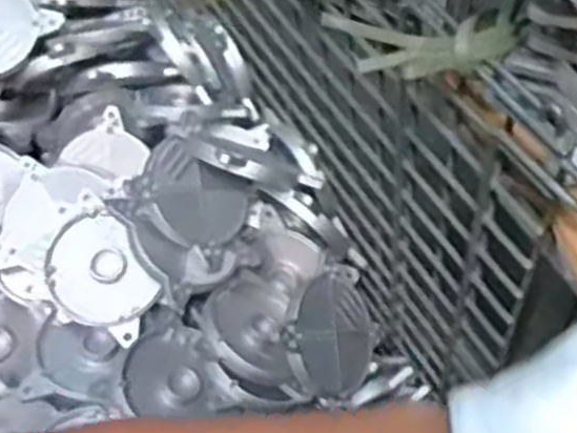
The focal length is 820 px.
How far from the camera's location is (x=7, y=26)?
1.046 metres

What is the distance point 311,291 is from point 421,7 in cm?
45.5

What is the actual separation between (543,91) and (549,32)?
4.0cm

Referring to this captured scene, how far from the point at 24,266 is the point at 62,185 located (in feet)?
0.348

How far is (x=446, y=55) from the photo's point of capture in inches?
20.05

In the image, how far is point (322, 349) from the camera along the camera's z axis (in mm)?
944

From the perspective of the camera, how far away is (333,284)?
3.220 ft

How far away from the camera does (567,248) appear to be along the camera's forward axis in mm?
536

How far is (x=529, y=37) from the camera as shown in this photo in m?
0.529

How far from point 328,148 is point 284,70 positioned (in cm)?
10.7

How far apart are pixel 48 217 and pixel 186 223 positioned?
0.172 m

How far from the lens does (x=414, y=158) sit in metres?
0.704

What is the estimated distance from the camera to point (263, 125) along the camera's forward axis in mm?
1079

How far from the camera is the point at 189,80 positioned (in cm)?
108.0

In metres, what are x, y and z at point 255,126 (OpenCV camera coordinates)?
(-0.043, -0.120, 1.078)

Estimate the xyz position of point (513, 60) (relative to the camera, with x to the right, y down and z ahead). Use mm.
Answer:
(150, -104, 531)

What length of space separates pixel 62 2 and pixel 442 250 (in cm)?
65.9

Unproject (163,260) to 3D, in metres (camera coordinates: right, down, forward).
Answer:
(-0.148, 0.050, 0.988)
